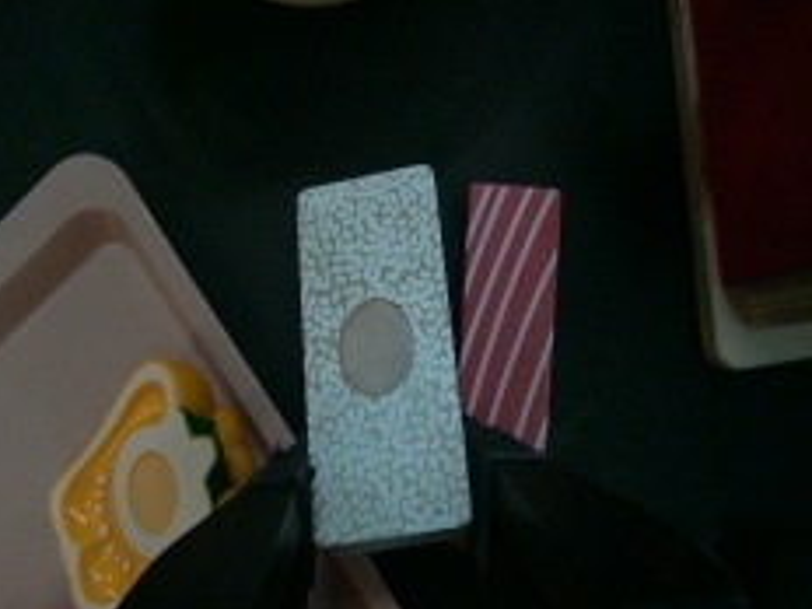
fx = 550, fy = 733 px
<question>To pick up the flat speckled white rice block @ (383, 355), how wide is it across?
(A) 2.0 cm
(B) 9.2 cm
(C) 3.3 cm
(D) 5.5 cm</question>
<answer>(C)</answer>
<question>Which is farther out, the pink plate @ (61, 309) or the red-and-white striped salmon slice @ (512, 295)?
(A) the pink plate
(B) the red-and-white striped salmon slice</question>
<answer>(A)</answer>
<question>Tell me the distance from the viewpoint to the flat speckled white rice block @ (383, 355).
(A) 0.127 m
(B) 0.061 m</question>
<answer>(A)</answer>
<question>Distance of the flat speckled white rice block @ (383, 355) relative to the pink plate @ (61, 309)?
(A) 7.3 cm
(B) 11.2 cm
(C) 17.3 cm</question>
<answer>(B)</answer>
